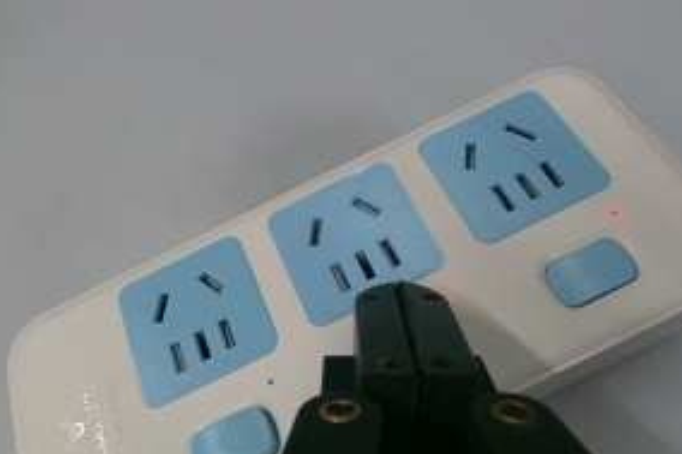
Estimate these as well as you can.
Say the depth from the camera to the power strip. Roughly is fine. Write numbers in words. twelve centimetres
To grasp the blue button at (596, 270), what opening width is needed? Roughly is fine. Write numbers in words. one centimetre
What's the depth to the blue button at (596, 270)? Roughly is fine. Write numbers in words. eleven centimetres
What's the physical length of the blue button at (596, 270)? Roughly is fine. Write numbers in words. two centimetres
